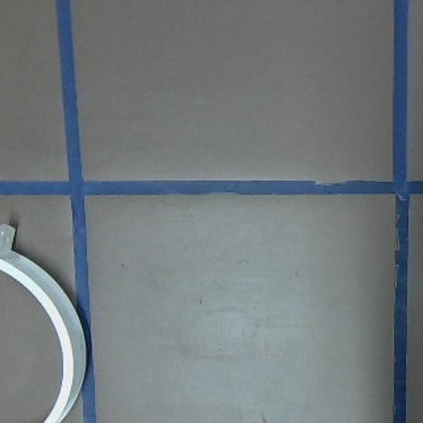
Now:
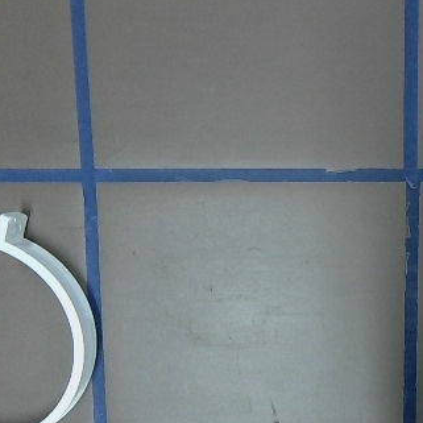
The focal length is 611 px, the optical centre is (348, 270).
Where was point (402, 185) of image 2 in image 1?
[391, 197]
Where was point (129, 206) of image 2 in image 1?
[118, 218]
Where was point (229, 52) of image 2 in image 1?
[218, 64]
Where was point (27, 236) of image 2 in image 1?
[15, 249]
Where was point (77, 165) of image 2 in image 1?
[65, 177]
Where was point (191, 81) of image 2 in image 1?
[180, 93]
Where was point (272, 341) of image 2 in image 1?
[262, 353]
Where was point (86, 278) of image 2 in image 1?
[75, 291]
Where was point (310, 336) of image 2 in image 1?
[300, 348]
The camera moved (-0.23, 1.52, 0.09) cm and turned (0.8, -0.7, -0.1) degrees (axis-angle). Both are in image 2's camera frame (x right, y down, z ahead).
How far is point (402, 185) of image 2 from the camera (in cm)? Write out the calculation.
Same point in image 1: (391, 197)
Lens distortion: small
Corrected for the turn = (391, 197) rotated by (-0.8, 0.7, 0.1) degrees = (399, 206)
Disparity in y = 206 - 185 = 21 px
Pixels from centre = 206 - 270 = -64 px
Depth = (focal length × move down - pixels from centre × move ahead) / disparity = (611 × 1.52 - (-64) × 0.09) / 21 = (928.72 - (-5.76)) / 21 = 934.48 / 21 = 44.5 cm
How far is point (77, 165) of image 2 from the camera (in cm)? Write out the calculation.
Same point in image 1: (65, 177)
Lens distortion: small
Corrected for the turn = (65, 177) rotated by (-0.8, 0.7, 0.1) degrees = (75, 186)
Disparity in y = 186 - 165 = 21 px
Pixels from centre = 186 - 270 = -84 px
Depth = (focal length × move down - pixels from centre × move ahead) / disparity = (611 × 1.52 - (-84) × 0.09) / 21 = (928.72 - (-7.56)) / 21 = 936.28 / 21 = 44.6 cm
